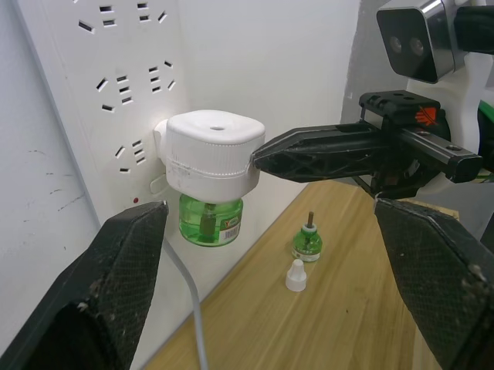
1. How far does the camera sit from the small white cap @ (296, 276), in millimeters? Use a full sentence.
The small white cap @ (296, 276) has a depth from the camera of 398 mm.
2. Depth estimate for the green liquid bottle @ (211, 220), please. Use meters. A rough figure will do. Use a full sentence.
The green liquid bottle @ (211, 220) appears at a camera distance of 0.19 m.
